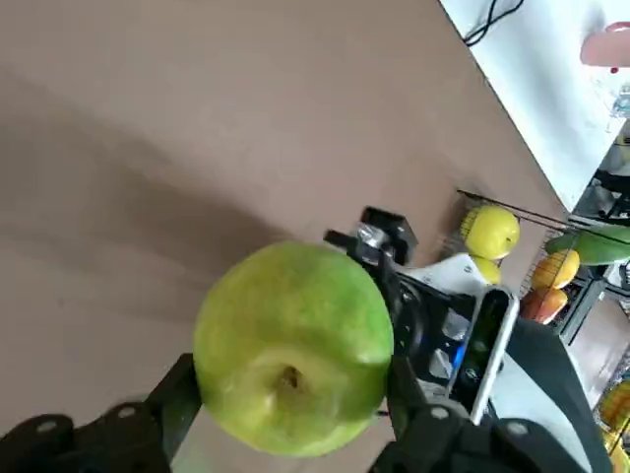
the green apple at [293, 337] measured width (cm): 6.8
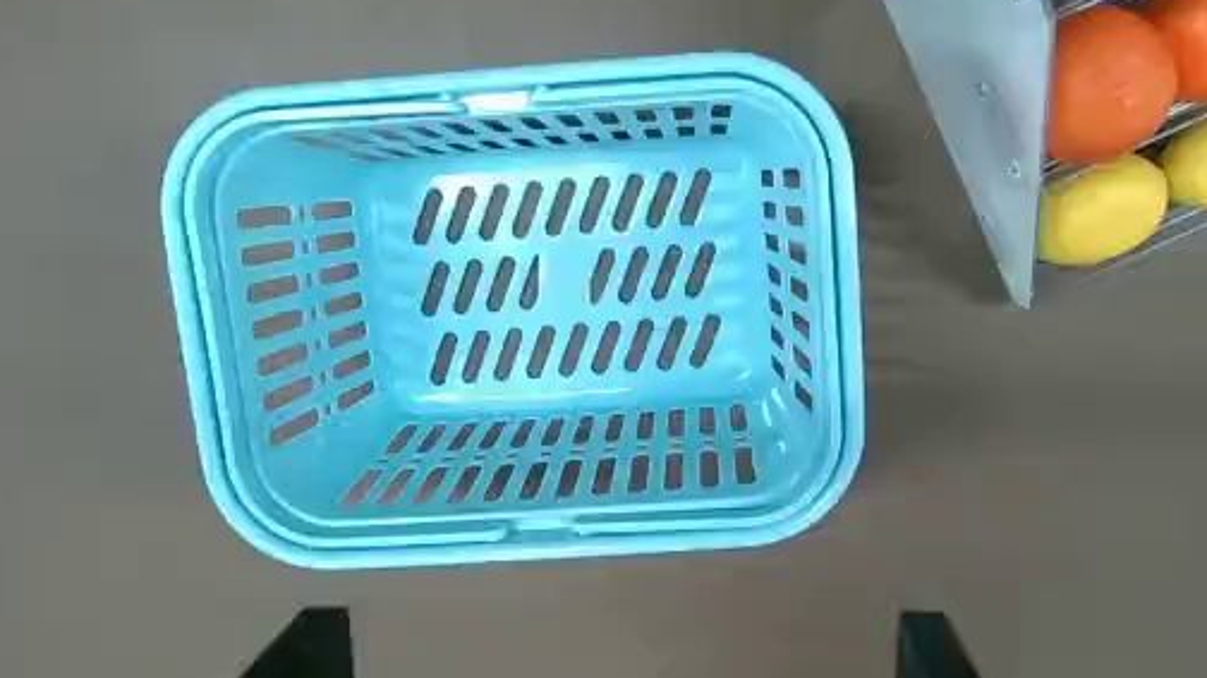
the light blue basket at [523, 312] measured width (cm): 32.0
